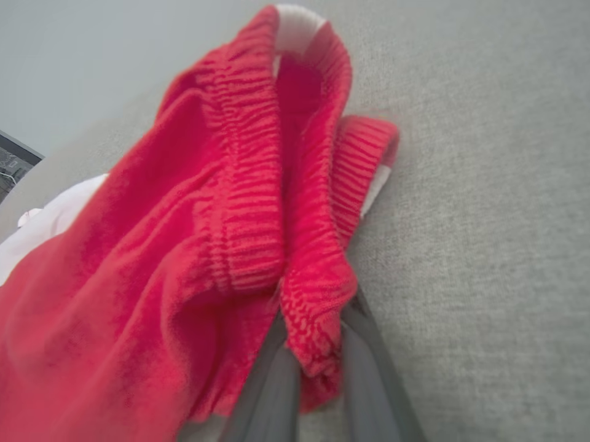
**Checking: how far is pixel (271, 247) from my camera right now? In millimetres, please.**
~77 millimetres.

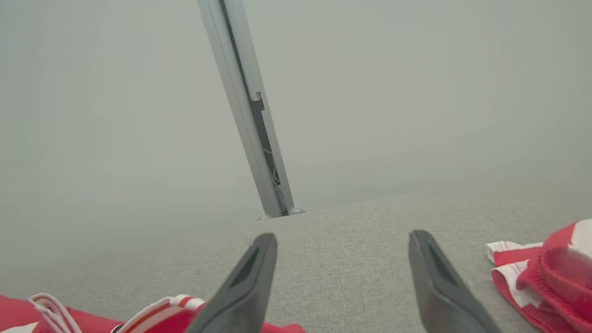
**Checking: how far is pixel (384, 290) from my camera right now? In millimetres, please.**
~255 millimetres.

